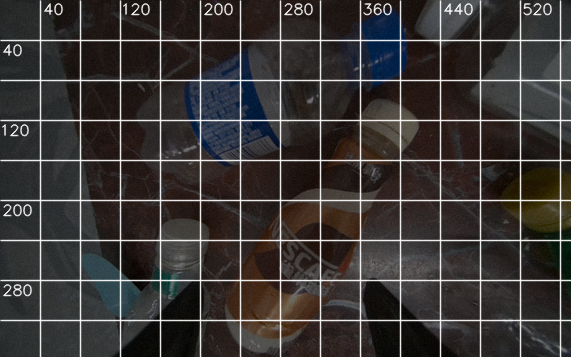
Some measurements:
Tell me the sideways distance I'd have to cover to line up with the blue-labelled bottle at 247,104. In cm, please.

Roughly 1.7 cm left for the blue-labelled bottle at 247,104.

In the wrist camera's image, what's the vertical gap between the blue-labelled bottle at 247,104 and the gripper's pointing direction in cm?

Shift 7.3 cm up to line up.

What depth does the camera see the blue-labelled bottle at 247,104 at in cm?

Close to 10.0 cm.

